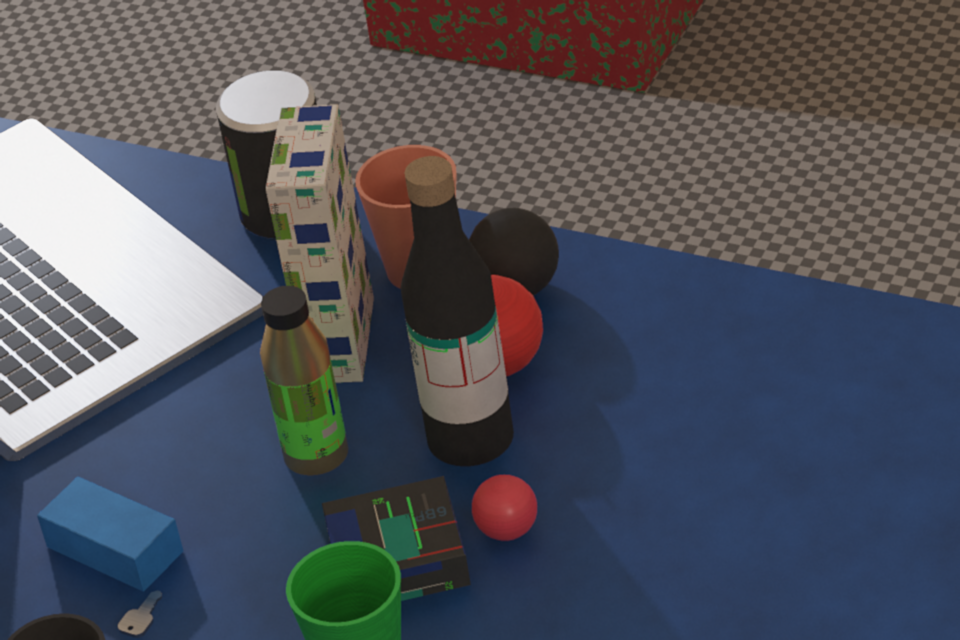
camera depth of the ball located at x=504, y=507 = 1.69 metres
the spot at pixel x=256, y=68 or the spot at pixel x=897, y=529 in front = The spot at pixel x=897, y=529
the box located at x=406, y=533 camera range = 1.69 metres
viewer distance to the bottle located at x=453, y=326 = 1.70 metres
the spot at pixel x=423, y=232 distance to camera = 1.67 metres
